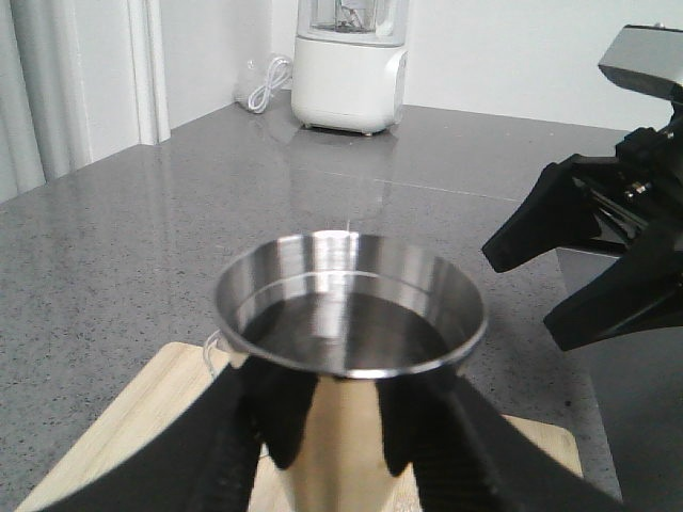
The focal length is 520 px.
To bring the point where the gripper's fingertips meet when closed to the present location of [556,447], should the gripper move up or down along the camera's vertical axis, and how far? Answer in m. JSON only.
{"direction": "down", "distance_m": 0.094}

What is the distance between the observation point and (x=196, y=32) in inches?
37.26

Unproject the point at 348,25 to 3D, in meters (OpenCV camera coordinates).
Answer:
(0.012, -0.390, 0.983)

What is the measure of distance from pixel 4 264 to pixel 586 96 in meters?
1.189

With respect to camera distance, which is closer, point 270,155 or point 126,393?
point 126,393

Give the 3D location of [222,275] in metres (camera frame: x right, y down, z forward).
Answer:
(-0.022, 0.008, 0.098)

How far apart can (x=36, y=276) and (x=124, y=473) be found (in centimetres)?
46.7

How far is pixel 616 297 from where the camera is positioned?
0.825ft

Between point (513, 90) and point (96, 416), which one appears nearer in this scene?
point (96, 416)

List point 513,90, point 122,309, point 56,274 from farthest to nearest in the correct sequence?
point 513,90 > point 56,274 > point 122,309

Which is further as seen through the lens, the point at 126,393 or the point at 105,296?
the point at 105,296

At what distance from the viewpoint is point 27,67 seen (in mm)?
636

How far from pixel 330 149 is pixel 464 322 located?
2.687 ft

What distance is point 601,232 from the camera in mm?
326

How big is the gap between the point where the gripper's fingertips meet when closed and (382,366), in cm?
1.4

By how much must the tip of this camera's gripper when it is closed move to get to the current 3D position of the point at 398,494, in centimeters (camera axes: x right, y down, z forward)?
(3.0, 10.4, 16.3)

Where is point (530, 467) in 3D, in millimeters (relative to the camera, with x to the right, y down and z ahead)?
(26, 32, 72)

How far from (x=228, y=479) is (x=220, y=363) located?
289 millimetres

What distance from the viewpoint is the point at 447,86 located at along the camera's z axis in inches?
49.68

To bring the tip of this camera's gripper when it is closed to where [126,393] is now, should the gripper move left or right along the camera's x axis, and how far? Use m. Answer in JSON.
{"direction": "left", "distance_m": 0.132}

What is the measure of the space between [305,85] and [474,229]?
0.474 meters

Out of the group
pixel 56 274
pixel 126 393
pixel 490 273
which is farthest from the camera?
pixel 490 273

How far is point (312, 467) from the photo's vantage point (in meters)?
0.088

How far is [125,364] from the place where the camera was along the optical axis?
0.376m

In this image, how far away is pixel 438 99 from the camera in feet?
4.193

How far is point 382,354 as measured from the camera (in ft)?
0.359

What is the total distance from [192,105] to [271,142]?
0.613 feet
